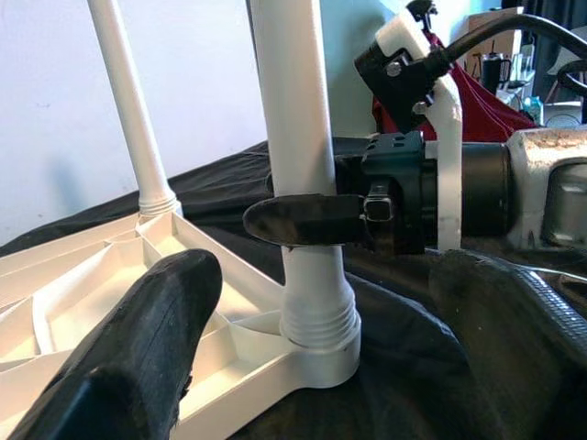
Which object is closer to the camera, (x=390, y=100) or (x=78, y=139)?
(x=390, y=100)

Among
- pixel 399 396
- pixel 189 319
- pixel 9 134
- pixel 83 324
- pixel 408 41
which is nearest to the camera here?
pixel 189 319

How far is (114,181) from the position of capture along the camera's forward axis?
0.609 meters

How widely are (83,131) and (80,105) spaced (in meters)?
0.038

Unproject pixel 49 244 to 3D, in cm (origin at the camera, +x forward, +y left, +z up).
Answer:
(35.3, 23.7, -2.2)

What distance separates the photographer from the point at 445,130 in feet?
0.553

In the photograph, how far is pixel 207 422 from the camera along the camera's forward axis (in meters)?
0.183

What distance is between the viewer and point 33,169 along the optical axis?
518 millimetres

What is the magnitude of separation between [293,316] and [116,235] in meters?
0.275

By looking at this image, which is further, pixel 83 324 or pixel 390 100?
pixel 83 324

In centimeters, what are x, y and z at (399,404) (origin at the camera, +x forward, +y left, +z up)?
(20.0, -5.4, -9.9)

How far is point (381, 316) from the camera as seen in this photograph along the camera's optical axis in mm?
258

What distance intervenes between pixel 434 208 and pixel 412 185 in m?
0.015

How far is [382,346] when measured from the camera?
9.30 inches

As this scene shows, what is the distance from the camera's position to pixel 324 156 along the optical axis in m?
0.185

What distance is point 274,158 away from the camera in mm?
188

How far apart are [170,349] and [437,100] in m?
0.150

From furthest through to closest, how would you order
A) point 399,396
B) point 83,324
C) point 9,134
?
1. point 9,134
2. point 83,324
3. point 399,396

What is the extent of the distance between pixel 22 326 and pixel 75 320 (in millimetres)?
41

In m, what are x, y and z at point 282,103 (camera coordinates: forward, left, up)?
(0.175, 0.007, 0.055)

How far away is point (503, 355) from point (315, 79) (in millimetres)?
140

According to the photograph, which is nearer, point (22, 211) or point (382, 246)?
point (382, 246)

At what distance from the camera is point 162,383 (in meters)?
0.068
